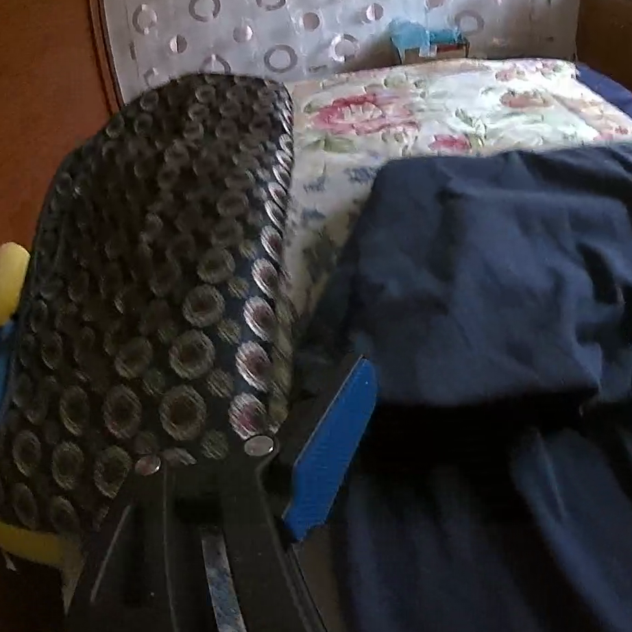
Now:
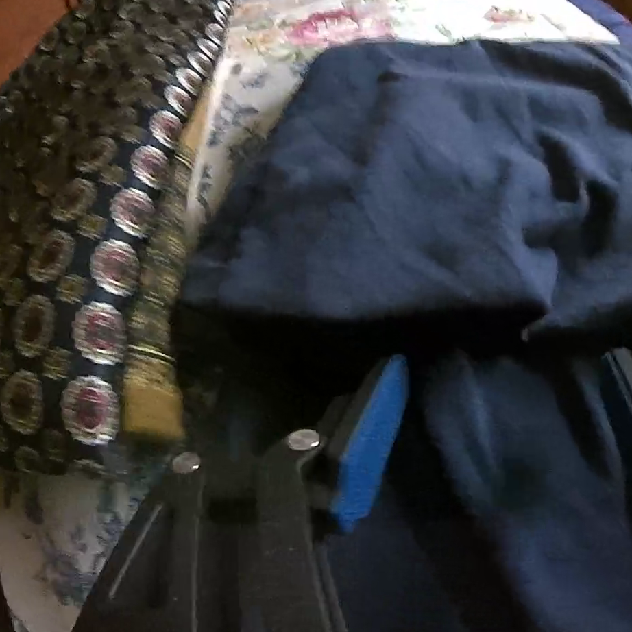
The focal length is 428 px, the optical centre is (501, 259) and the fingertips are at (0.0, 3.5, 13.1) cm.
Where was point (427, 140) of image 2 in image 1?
[495, 259]
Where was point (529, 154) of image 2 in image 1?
[574, 264]
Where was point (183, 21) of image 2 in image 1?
[255, 130]
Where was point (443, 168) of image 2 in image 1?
[511, 282]
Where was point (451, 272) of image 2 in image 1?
[527, 366]
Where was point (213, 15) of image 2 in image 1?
[281, 126]
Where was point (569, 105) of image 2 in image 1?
[602, 214]
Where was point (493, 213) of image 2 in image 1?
[552, 318]
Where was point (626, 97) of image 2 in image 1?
out of view
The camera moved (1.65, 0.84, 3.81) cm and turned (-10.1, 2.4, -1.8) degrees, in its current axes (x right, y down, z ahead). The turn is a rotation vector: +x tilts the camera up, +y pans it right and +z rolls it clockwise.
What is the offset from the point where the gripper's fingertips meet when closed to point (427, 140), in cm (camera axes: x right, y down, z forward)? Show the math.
Match in image 1: (495, 259)
Lens distortion: small
With the camera's turn undone = (495, 259) rotated by (10.1, -2.4, 1.8) degrees = (478, 182)
Shift in x = 478 - 427 = 51 px
Pixels from centre = 478 - 501 = -23 px
Depth = (focal length * move right - pixels from centre * move ahead) / shift = (428 * 1.65 - (-23) * 3.81) / 51 = (706.2 - (-87.63)) / 51 = 793.83 / 51 = 15.6 cm
Right of the camera: about -2.8 cm
Down from the camera: about -4.5 cm
From the fingertips = (right, down, depth) - fingertips = (-2.8, -4.5, 15.6) - (0.0, 3.5, 13.1) = (-2.8, -8.0, 2.5) cm
Would the fingertips close on that exact spot? no
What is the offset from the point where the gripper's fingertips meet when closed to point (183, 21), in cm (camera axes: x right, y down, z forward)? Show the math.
Match in image 1: (255, 130)
Lens distortion: too large to triangulate
Depth: about 14.5 cm
Right of the camera: about -16.1 cm
Down from the camera: about -12.0 cm
From the fingertips = (right, down, depth) - fingertips = (-16.1, -12.0, 14.5) - (0.0, 3.5, 13.1) = (-16.1, -15.5, 1.4) cm
Would the fingertips close on that exact spot? no
